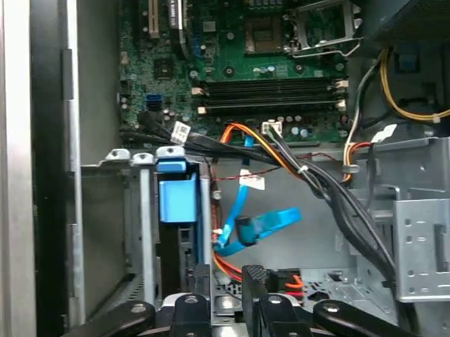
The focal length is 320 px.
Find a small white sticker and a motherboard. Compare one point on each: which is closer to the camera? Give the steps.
Small white sticker: at (255, 182), depth ≈ 29.1 cm
Motherboard: at (223, 44), depth ≈ 34.2 cm
Comparison: 29.1 < 34.2
Closer: small white sticker
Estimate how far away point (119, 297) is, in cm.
29.4
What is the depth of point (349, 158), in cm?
31.1
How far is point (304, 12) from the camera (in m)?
0.333
